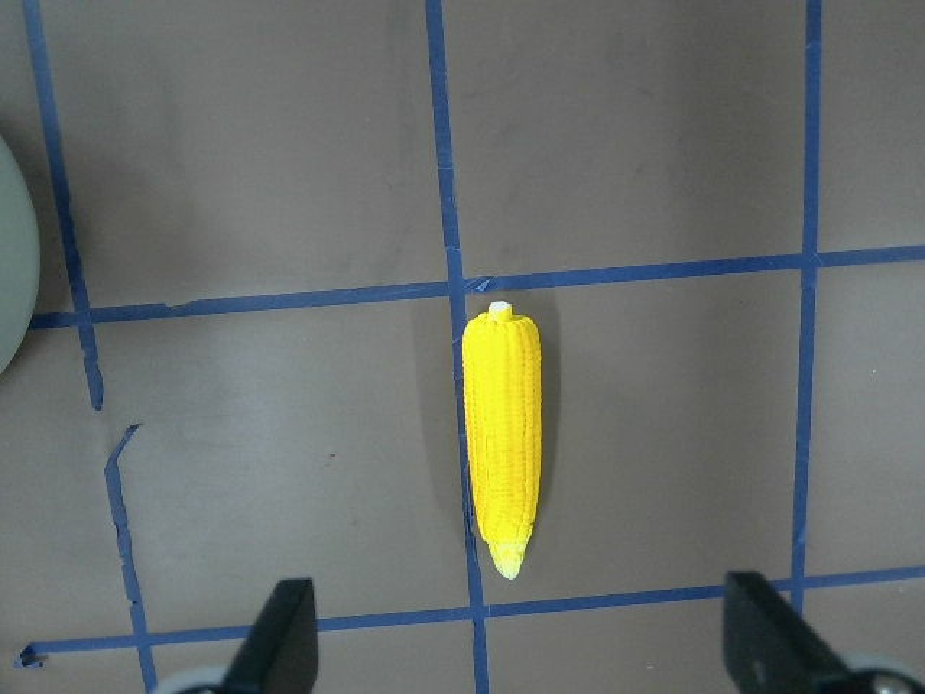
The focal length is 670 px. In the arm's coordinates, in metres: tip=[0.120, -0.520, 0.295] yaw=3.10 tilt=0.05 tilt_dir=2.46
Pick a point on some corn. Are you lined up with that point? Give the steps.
Corn: pixel (499, 339)
Going straight down, the gripper lands at: (471, 387)
Offset right in the image ≈ 0.018 m
Offset up in the image ≈ 0.031 m
Image right, in the arm's axes = (cos(yaw), sin(yaw)) = (cos(3.10), sin(3.10)) = (-0.999, 0.042)
Image up, in the arm's axes = (-sin(yaw), cos(yaw)) = (-0.042, -0.999)
Move = offset right · image right + offset up · image up = 0.018 · (-0.999, 0.042) + 0.031 · (-0.042, -0.999) = (-0.019, -0.030) m
New position = tip + move = (0.120, -0.520) + (-0.019, -0.030) = (0.101, -0.550) m
Length of the move = √((-0.019)² + (-0.030)²) = 0.036 m
Lined up (within 0.02 m)? 0.036 ≥ 0.02, so no
